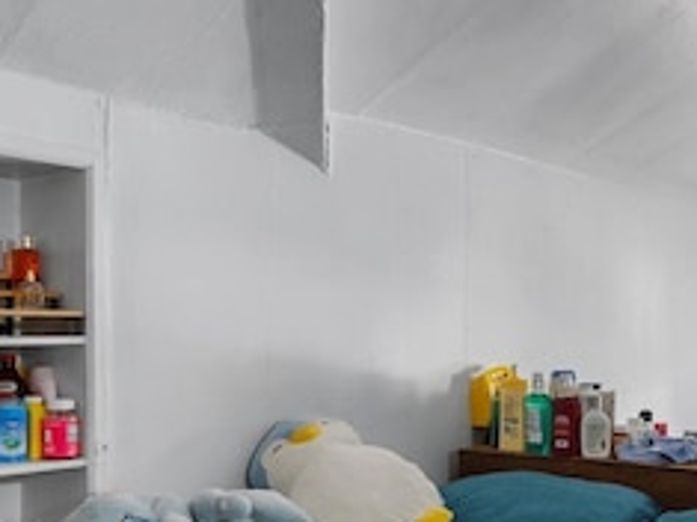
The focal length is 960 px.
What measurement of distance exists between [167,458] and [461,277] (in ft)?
3.75

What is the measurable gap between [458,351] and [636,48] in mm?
1070

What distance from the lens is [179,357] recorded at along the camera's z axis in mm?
2394

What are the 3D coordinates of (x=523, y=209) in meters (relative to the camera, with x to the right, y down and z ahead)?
(0.61, -0.18, 3.29)

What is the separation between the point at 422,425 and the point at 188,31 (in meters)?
1.37

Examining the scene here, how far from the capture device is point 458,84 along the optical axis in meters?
2.72

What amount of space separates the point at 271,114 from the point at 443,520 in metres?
1.12

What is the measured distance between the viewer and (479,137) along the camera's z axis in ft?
10.1

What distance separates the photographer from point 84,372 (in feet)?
7.40

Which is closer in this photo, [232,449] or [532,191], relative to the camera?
[232,449]

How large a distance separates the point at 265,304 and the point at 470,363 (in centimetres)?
82

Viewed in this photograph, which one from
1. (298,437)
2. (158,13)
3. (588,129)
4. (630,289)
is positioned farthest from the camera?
(630,289)

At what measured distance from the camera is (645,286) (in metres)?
3.86

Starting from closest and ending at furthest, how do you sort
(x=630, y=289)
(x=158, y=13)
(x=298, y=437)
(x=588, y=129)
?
(x=158, y=13) < (x=298, y=437) < (x=588, y=129) < (x=630, y=289)

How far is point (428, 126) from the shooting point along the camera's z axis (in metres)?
2.92

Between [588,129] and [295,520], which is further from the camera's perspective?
[588,129]

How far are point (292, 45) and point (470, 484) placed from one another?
1.21 metres

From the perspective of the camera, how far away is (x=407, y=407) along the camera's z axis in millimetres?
2868

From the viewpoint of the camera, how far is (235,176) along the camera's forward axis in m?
2.53

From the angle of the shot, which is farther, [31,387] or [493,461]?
[493,461]

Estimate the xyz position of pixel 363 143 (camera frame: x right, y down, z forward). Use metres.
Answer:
(0.05, -0.33, 2.80)

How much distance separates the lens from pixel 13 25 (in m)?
2.01

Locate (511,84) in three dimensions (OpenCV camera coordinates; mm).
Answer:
(483, -512, 2783)
